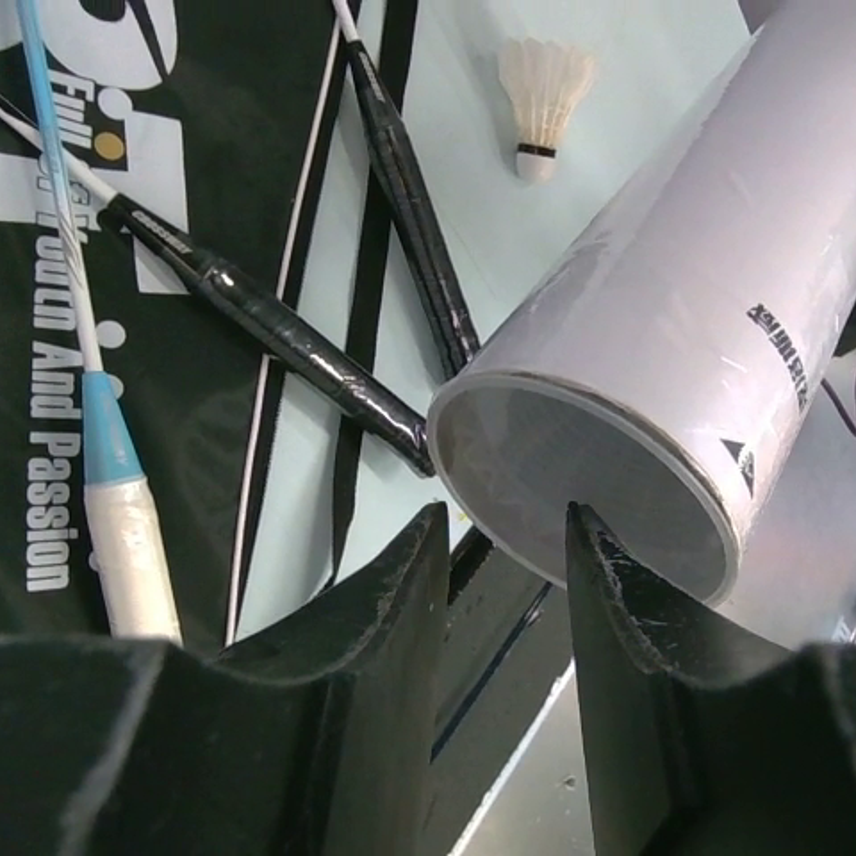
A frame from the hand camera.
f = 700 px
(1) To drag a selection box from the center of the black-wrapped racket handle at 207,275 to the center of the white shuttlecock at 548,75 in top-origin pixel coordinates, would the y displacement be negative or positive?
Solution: negative
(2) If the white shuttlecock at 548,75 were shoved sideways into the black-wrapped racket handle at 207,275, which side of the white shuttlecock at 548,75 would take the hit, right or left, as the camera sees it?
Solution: left
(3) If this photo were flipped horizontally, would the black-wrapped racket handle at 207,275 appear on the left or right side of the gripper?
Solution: right
